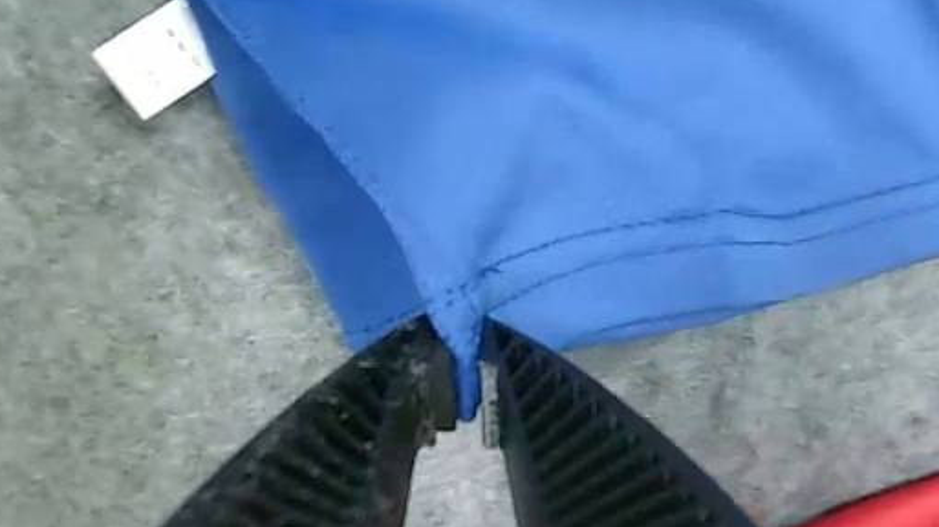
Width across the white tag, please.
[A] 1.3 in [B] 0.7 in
B
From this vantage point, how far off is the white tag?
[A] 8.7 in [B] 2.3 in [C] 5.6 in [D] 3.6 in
C
